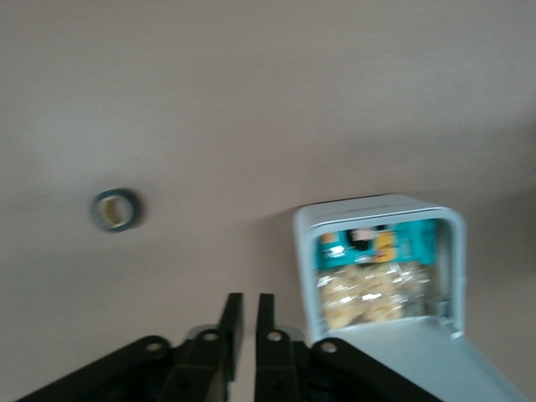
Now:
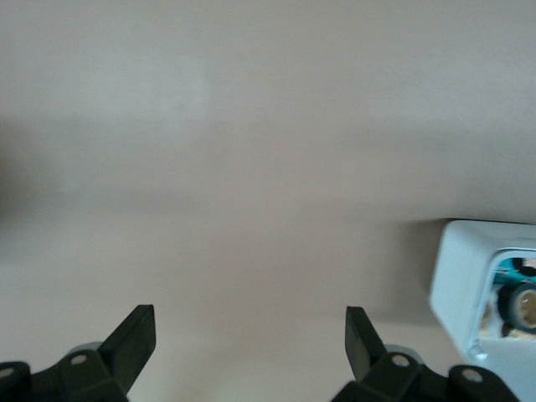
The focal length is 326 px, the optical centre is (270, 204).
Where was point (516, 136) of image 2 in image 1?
[340, 105]
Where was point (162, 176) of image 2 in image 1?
out of view
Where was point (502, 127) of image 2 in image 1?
[324, 99]
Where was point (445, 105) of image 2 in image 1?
[258, 88]
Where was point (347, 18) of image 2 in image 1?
[129, 17]
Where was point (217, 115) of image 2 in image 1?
[21, 145]
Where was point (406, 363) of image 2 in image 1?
on the gripper
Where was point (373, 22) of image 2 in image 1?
[156, 16]
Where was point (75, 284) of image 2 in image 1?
out of view
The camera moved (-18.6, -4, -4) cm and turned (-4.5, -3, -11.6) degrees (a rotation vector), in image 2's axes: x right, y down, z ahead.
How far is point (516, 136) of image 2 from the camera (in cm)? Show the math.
Same point in image 1: (340, 105)
Lens distortion: small
Without the rotation = (340, 105) rotated by (4.5, 3, 11.6) degrees = (382, 94)
Parallax in x = 382 − 516 = -134 px
Pixels from centre = 382 − 270 = 112 px
Depth = (focal length × move right − pixels from centre × move ahead) / parallax = (326 × (-18.6) − 112 × (-4)) / (-134) = (-6063.6 − (-448)) / (-134) = -5615.6 / (-134) = 41.9 cm
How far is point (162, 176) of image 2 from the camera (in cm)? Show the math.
Same point in image 1: out of view, so can't triangulate
Estimated depth ≈ 46.2 cm
